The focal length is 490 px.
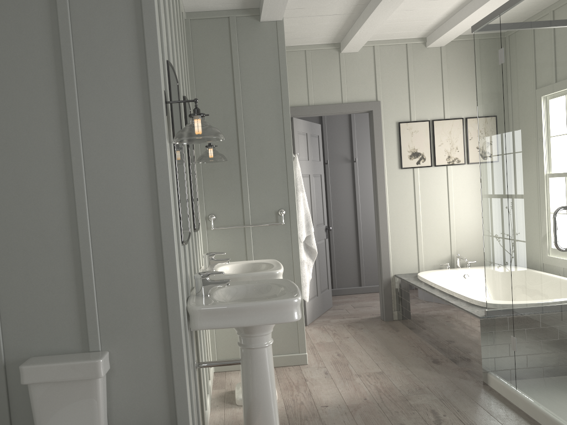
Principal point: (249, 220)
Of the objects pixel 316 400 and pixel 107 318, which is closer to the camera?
pixel 107 318

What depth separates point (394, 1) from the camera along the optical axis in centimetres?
351

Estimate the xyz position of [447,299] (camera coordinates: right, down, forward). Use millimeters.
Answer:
(1529, 610, 3782)

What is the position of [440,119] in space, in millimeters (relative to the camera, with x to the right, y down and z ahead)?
(1892, -993, 4838)

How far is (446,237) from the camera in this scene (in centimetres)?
492

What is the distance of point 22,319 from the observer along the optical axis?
2031 millimetres

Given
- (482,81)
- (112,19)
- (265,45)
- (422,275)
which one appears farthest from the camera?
(422,275)

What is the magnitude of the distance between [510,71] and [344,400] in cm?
224

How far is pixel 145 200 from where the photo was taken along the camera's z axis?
202cm

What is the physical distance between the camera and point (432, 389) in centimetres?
326

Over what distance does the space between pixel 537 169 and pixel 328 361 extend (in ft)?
6.97

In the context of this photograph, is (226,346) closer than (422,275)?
Yes

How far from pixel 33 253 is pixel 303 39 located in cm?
344

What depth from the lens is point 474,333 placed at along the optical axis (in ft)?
10.9

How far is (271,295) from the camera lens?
8.63 feet

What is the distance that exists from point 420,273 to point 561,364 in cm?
218

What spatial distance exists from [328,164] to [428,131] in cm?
152

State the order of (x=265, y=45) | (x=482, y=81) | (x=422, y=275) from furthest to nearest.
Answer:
1. (x=422, y=275)
2. (x=265, y=45)
3. (x=482, y=81)

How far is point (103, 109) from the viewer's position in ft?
6.55

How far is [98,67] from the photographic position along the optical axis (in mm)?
1988

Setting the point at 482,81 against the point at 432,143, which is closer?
the point at 482,81

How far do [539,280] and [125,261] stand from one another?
2.19m

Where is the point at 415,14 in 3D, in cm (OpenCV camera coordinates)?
(140, -173, 412)
